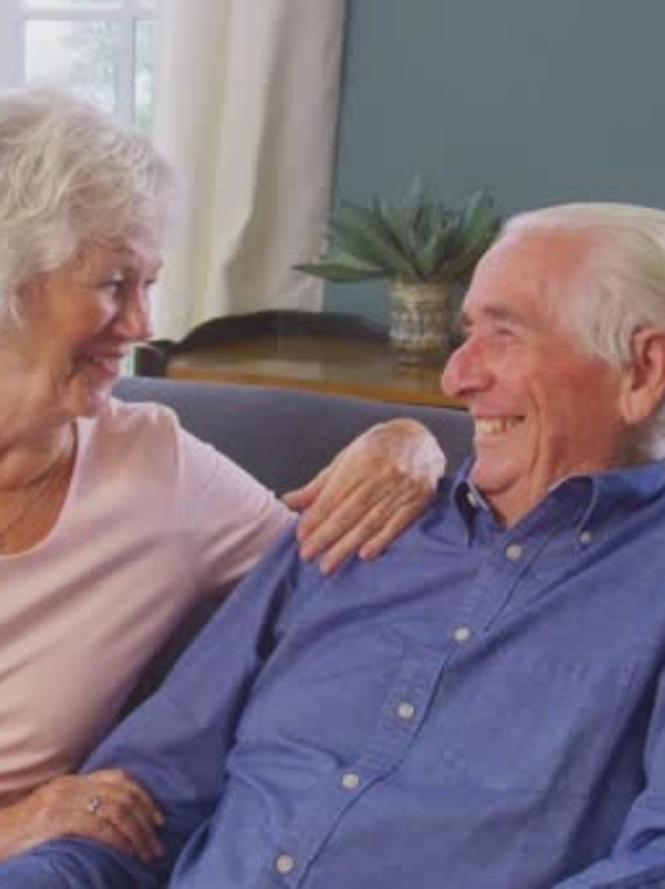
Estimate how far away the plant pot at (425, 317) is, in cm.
269.7
